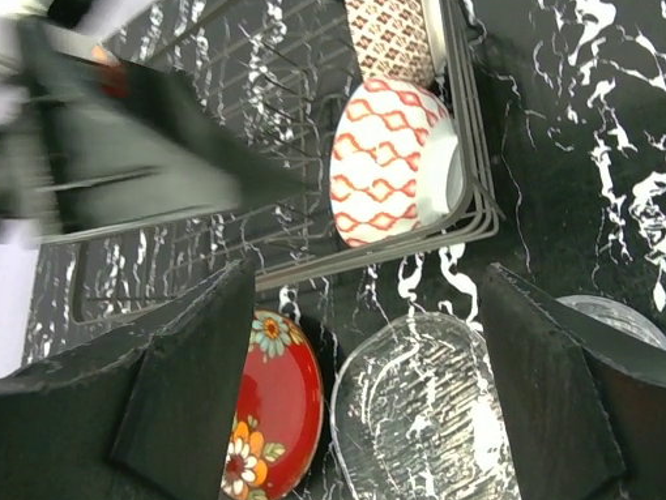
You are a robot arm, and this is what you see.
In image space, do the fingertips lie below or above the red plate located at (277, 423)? above
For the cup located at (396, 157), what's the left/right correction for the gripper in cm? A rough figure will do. right by 2
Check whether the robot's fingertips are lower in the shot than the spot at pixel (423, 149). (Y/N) Y
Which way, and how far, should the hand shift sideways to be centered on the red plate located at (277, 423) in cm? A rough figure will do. left by 8
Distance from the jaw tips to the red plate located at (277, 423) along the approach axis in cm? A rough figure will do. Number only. 6
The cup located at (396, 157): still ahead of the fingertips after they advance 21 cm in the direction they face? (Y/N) N
